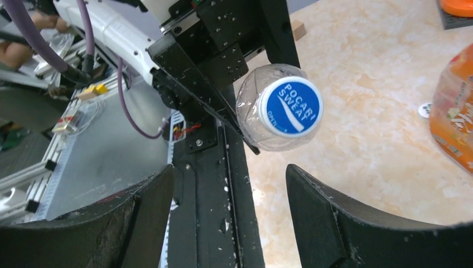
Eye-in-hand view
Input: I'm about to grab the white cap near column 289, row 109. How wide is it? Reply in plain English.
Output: Just about 29 mm.
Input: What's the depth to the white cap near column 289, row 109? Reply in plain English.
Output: Looks like 111 mm.
